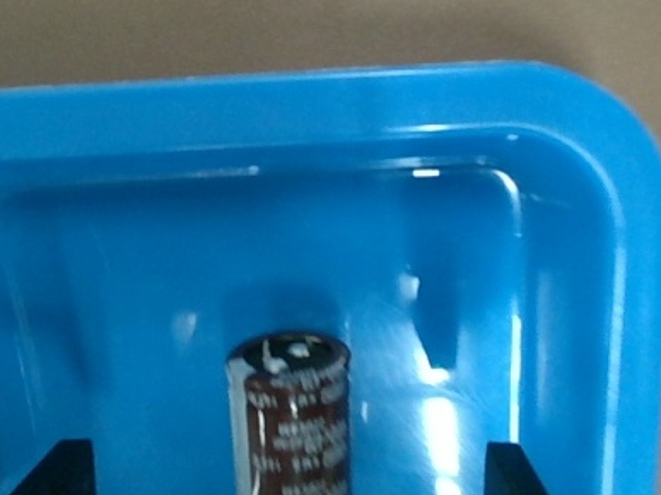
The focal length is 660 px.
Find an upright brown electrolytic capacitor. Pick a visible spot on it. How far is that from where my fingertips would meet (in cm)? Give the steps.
Where the fingertips would meet: at (290, 477), depth ≈ 16.4 cm
Upright brown electrolytic capacitor: at (292, 442), depth ≈ 15.0 cm
Forward = object depth - fingertip depth = 15.0 - 16.4 = -1.4 cm
Right of the fingertips ≈ 0.2 cm
Down from the fingertips ≈ -1.3 cm
Total distance = √(forward² + right² + down²) = √((-1.4)² + 0.2² + (-1.3)²) = 1.9 cm
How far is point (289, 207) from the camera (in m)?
0.167
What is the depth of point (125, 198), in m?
0.167
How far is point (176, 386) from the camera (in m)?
0.180
